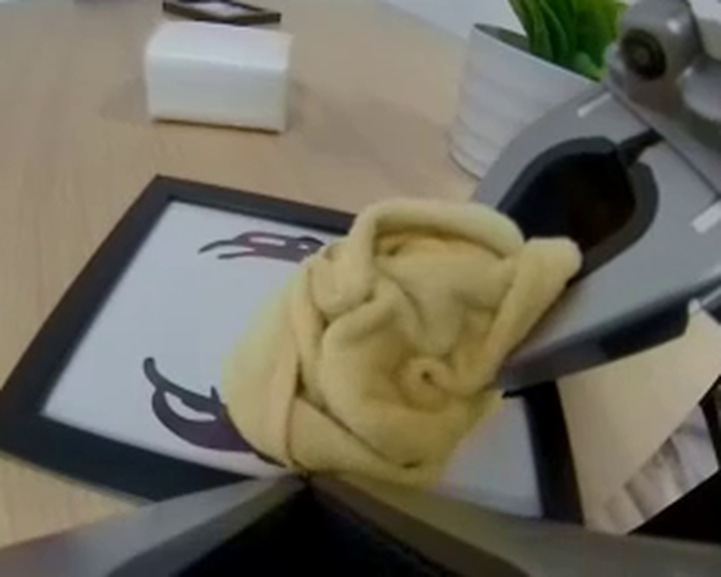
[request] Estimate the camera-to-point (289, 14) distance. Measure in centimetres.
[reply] 56.6
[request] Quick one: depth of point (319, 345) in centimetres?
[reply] 11.4
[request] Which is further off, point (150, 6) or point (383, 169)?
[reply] point (150, 6)
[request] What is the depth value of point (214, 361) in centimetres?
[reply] 13.7
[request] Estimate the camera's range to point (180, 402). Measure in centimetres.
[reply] 12.3
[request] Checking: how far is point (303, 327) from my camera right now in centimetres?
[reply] 11.5
